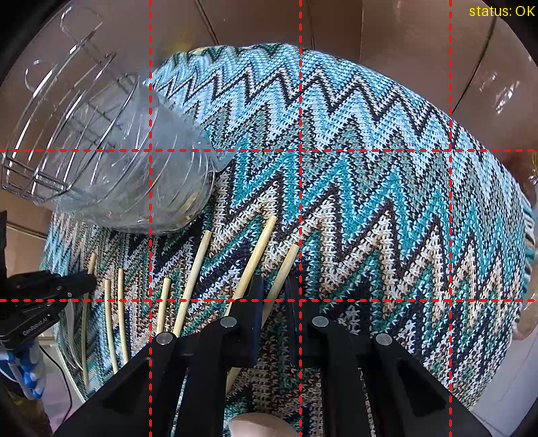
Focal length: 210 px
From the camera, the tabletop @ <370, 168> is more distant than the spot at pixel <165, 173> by 1.3 inches.
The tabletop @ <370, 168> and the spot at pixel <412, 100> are 4.1 inches apart.
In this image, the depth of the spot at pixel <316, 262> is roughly 4.8 inches.
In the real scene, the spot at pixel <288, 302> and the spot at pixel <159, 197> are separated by 3.5 inches, point to point.
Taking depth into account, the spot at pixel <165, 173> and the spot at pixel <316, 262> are 3.9 inches apart.
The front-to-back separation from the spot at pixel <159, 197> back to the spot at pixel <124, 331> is 1.2 inches.
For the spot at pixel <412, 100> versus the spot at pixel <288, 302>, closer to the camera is the spot at pixel <288, 302>.
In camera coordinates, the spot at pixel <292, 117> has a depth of 6.0 inches.
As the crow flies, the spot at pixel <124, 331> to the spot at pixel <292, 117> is 9.3 inches.
